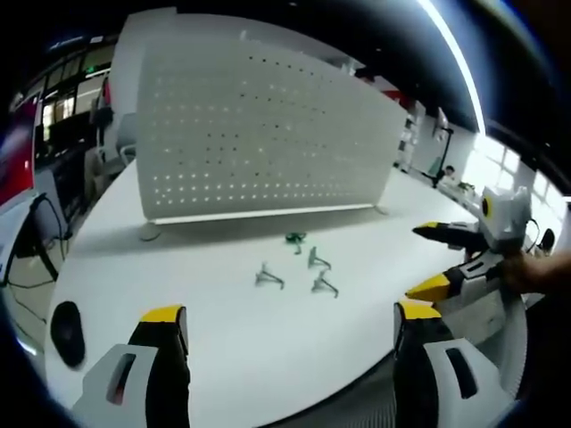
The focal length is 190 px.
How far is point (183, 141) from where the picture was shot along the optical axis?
0.912ft

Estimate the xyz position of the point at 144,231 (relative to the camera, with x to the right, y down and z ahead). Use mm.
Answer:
(-291, 26, 302)

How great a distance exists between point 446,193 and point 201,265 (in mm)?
3663

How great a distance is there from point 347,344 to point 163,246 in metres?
0.335

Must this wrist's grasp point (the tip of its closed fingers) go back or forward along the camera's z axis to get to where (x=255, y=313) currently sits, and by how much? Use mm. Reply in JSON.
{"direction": "forward", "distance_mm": 103}

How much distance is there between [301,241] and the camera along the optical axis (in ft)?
1.266

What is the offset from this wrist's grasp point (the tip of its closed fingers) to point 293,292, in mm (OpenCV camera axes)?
(11, 61, 146)

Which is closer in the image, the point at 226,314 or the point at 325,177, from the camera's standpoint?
the point at 226,314

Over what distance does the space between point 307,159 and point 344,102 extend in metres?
0.169

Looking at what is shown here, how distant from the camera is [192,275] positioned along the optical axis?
25.5cm

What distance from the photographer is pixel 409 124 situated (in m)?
3.343

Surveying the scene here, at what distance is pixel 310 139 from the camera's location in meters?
0.391

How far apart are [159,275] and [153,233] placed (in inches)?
4.48

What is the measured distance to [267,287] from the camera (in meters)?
0.269

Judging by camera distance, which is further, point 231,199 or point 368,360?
point 231,199

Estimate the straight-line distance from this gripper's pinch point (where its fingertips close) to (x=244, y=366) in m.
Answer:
0.129

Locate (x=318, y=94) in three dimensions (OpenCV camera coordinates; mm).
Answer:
(65, -262, 338)

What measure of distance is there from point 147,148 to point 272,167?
0.840 ft

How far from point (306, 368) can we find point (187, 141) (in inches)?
15.20

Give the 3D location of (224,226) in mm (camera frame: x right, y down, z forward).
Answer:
(-133, 16, 380)

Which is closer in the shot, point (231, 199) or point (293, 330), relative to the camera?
point (293, 330)

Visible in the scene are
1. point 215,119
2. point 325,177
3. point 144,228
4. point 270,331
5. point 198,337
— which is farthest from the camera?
point 325,177

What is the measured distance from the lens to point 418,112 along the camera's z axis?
328.6cm

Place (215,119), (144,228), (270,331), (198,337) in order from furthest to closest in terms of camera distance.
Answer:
(144,228), (215,119), (270,331), (198,337)

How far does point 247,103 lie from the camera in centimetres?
29.3

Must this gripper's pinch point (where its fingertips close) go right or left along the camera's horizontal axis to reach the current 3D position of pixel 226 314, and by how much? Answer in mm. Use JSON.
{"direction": "left", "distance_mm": 78}

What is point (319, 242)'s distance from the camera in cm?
39.4
